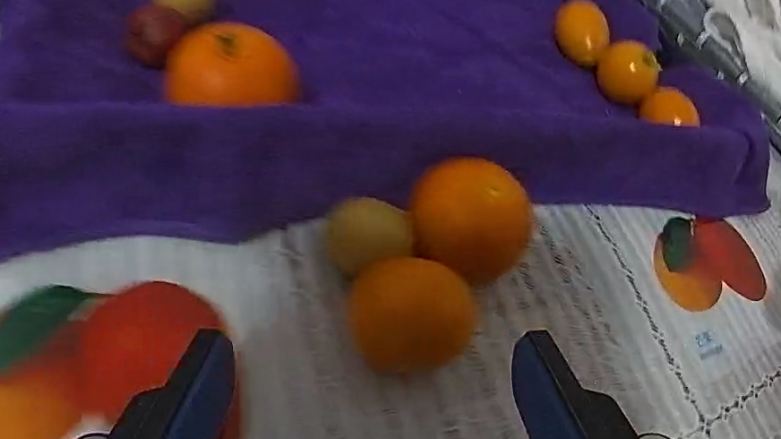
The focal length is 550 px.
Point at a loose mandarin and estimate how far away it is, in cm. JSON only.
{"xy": [410, 314], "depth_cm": 13.1}
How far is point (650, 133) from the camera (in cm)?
20.2
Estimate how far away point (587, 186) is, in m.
0.206
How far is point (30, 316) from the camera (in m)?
0.123
